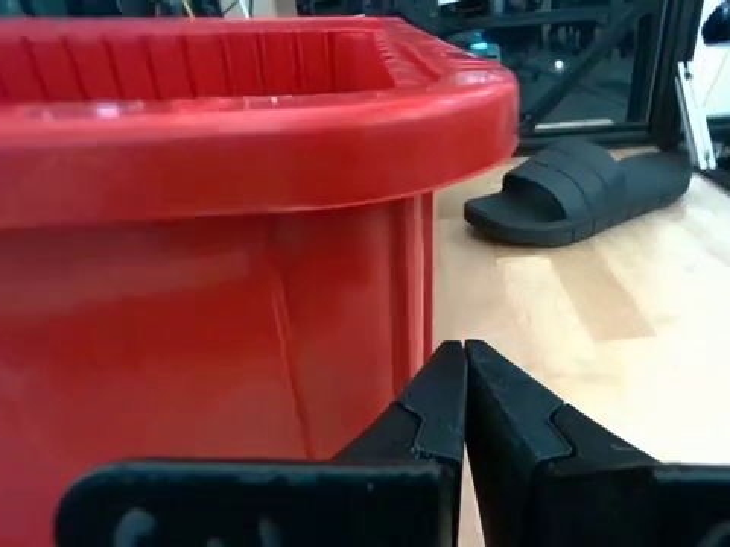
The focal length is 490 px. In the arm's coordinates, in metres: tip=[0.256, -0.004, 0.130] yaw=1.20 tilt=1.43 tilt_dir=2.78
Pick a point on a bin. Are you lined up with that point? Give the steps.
Bin: pixel (189, 167)
Spot straight below the gripper: (463, 363)
Gap right in the image ≈ -0.045 m
Gap up in the image ≈ -0.005 m, ignoring height (the point only appears above the landing spot because of the viewpoint)
Image right, in the arm's axes = (cos(yaw), sin(yaw)) = (cos(1.20), sin(1.20)) = (0.362, 0.932)
Image up, in the arm's axes = (-sin(yaw), cos(yaw)) = (-0.932, 0.362)
Move = gap right * image right + gap up * image up = -0.045 * (0.362, 0.932) + (-0.005) * (-0.932, 0.362) = (-0.012, -0.044) m
Target = tip + move = (0.256, -0.004) + (-0.012, -0.044) = (0.244, -0.048) m
Distance to move = sqrt((-0.012)^2 + (-0.044)^2) = 0.046 m
Lined up (within 0.02 m)? 0.046 >= 0.02, so no
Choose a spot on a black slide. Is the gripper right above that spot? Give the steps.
Black slide: pixel (574, 190)
Spot straight below the gripper: (463, 363)
Gap right in the image ≈ 0.131 m
Gap up in the image ≈ 0.365 m
Image right, in the arm's axes = (cos(yaw), sin(yaw)) = (cos(1.20), sin(1.20)) = (0.362, 0.932)
Image up, in the arm's axes = (-sin(yaw), cos(yaw)) = (-0.932, 0.362)
Move = gap right * image right + gap up * image up = 0.131 * (0.362, 0.932) + 0.365 * (-0.932, 0.362) = (-0.293, 0.254) m
Target = tip + move = (0.256, -0.004) + (-0.293, 0.254) = (-0.037, 0.250) m
Distance to move = sqrt((-0.293)^2 + 0.254^2) = 0.388 m
Lined up (within 0.02 m)? 0.388 >= 0.02, so no
